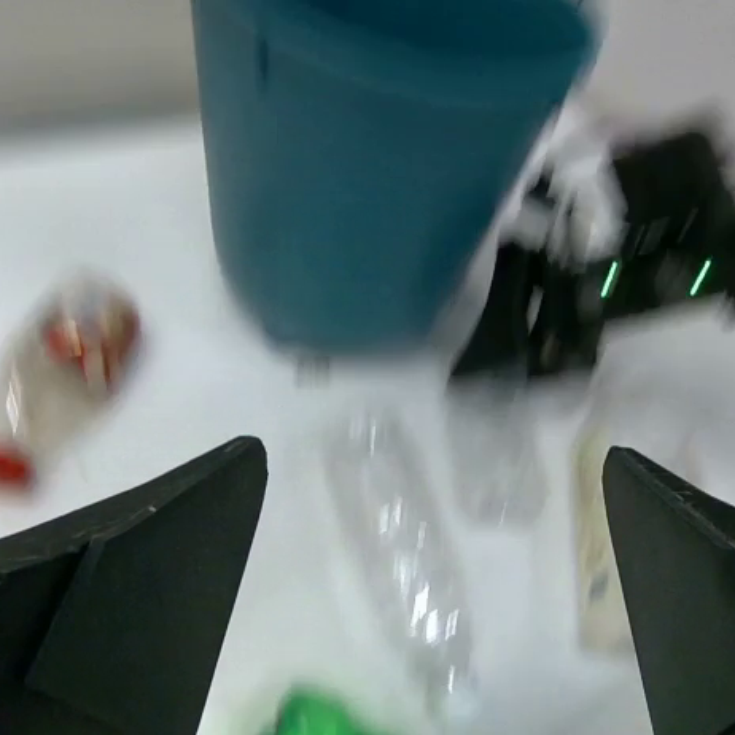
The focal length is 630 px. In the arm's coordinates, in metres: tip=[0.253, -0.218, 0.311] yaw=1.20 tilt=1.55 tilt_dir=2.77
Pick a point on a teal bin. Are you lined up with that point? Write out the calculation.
Teal bin: pixel (376, 159)
Spot straight below the gripper: (305, 690)
Offset right in the image ≈ -0.020 m (as if seen from straight overhead; perspective puts the point's pixel right of the landing spot)
Offset up in the image ≈ 0.217 m
Image right, in the arm's axes = (cos(yaw), sin(yaw)) = (cos(1.20), sin(1.20)) = (0.362, 0.932)
Image up, in the arm's axes = (-sin(yaw), cos(yaw)) = (-0.932, 0.362)
Move = offset right · image right + offset up · image up = -0.020 · (0.362, 0.932) + 0.217 · (-0.932, 0.362) = (-0.209, 0.060) m
New position = tip + move = (0.253, -0.218) + (-0.209, 0.060) = (0.044, -0.158) m
Distance to move = √((-0.209)² + 0.060²) = 0.217 m
Lined up (within 0.02 m)? 0.217 ≥ 0.02, so no
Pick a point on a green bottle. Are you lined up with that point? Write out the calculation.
Green bottle: pixel (323, 732)
Spot straight below the gripper: (305, 690)
Offset right in the image ≈ 0.011 m
Offset up in the image ≈ -0.022 m
Image right, in the arm's axes = (cos(yaw), sin(yaw)) = (cos(1.20), sin(1.20)) = (0.362, 0.932)
Image up, in the arm's axes = (-sin(yaw), cos(yaw)) = (-0.932, 0.362)
Move = offset right · image right + offset up · image up = 0.011 · (0.362, 0.932) + (-0.022) · (-0.932, 0.362) = (0.024, 0.002) m
New position = tip + move = (0.253, -0.218) + (0.024, 0.002) = (0.277, -0.216) m
Distance to move = √(0.024² + 0.002²) = 0.024 m
Lined up (within 0.02 m)? 0.024 ≥ 0.02, so no
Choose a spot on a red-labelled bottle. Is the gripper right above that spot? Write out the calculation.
Red-labelled bottle: pixel (61, 366)
Spot straight below the gripper: (305, 690)
Offset right in the image ≈ -0.190 m
Offset up in the image ≈ 0.182 m
Image right, in the arm's axes = (cos(yaw), sin(yaw)) = (cos(1.20), sin(1.20)) = (0.362, 0.932)
Image up, in the arm's axes = (-sin(yaw), cos(yaw)) = (-0.932, 0.362)
Move = offset right · image right + offset up · image up = -0.190 · (0.362, 0.932) + 0.182 · (-0.932, 0.362) = (-0.238, -0.111) m
New position = tip + move = (0.253, -0.218) + (-0.238, -0.111) = (0.015, -0.329) m
Distance to move = √((-0.238)² + (-0.111)²) = 0.263 m
Lined up (within 0.02 m)? 0.263 ≥ 0.02, so no
